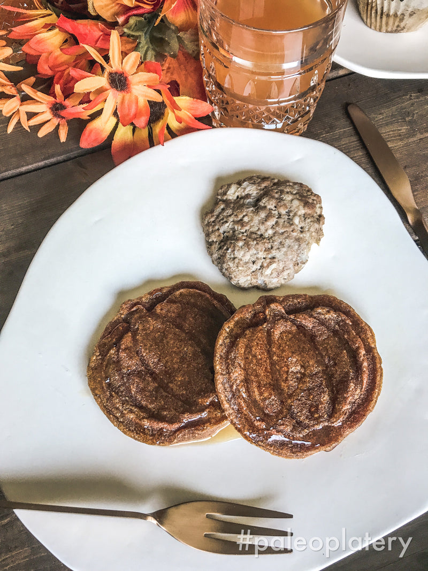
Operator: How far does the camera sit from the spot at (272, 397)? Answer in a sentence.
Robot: The scene depth at the spot at (272, 397) is 45.1 cm.
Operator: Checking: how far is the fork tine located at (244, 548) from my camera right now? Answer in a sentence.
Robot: The depth of the fork tine located at (244, 548) is 44.0 cm.
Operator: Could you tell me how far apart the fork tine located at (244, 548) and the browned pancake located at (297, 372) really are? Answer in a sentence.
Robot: The browned pancake located at (297, 372) lies at a distance from the fork tine located at (244, 548) of about 11.3 cm.
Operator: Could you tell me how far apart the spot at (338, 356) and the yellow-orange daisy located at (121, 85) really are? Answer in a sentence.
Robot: Going straight from the spot at (338, 356) to the yellow-orange daisy located at (121, 85) covers 22.1 cm.
